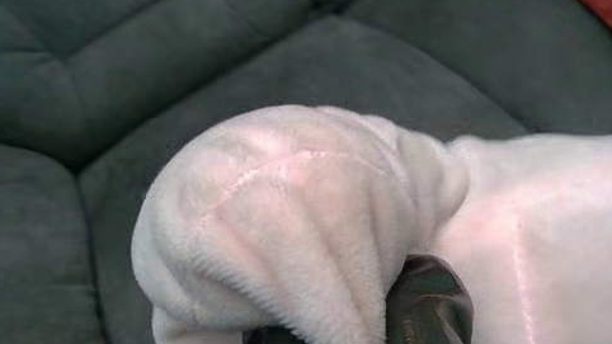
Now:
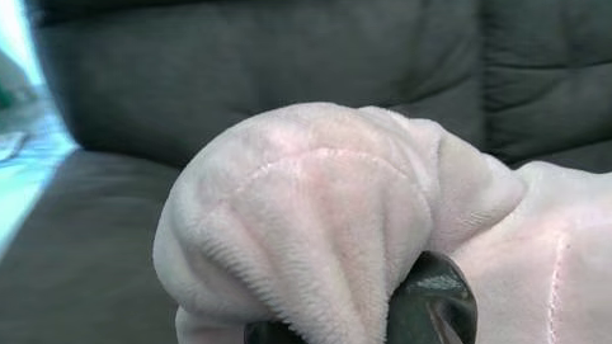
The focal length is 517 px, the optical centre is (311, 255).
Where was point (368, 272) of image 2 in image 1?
moved
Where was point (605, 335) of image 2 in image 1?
moved
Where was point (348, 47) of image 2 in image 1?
out of view
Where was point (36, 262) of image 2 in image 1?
out of view
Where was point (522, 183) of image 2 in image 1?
moved
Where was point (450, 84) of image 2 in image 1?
out of view
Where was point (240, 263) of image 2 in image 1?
moved
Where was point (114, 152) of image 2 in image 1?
out of view
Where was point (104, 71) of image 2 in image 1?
out of view
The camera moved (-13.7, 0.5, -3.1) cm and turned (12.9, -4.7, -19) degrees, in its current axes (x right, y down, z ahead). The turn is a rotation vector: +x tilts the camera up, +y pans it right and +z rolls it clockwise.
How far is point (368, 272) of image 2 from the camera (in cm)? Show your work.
Same point in image 1: it moved, so can't triangulate
Depth by eye ≈ 6.7 cm
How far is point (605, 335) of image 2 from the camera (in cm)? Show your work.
Same point in image 1: it moved, so can't triangulate
Depth by eye ≈ 10.7 cm
